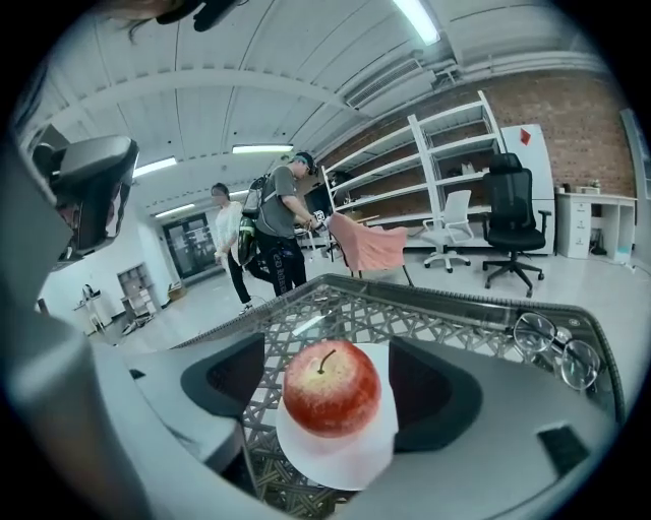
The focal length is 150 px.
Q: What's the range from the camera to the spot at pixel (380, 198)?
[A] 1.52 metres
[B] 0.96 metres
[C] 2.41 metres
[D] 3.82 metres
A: C
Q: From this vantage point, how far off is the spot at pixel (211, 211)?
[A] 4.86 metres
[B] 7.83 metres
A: A
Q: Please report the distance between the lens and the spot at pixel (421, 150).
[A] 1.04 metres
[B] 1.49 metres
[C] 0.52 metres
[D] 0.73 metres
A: B
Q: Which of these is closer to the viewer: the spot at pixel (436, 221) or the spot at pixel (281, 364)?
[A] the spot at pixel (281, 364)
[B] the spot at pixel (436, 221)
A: A
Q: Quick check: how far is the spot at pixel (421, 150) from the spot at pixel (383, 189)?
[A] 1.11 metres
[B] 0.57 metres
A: A
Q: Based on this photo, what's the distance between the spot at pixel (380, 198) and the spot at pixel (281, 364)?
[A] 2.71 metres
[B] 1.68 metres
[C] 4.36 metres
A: A
